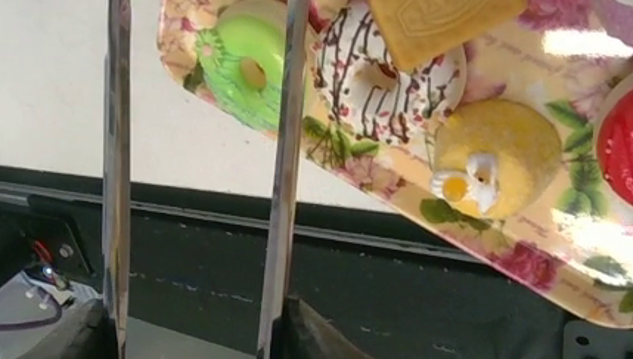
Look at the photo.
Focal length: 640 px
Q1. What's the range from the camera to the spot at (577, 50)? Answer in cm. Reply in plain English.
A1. Measured from the camera, the spot at (577, 50) is 28.8 centimetres away.

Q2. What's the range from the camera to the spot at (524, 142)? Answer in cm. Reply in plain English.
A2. Measured from the camera, the spot at (524, 142) is 29.9 centimetres away.

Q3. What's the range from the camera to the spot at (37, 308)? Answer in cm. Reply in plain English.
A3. Measured from the camera, the spot at (37, 308) is 67.3 centimetres away.

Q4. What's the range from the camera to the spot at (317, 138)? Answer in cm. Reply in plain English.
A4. Measured from the camera, the spot at (317, 138) is 37.1 centimetres away.

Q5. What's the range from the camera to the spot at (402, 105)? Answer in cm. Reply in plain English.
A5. Measured from the camera, the spot at (402, 105) is 29.9 centimetres away.

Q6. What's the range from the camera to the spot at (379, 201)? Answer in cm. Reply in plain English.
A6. Measured from the camera, the spot at (379, 201) is 38.2 centimetres away.

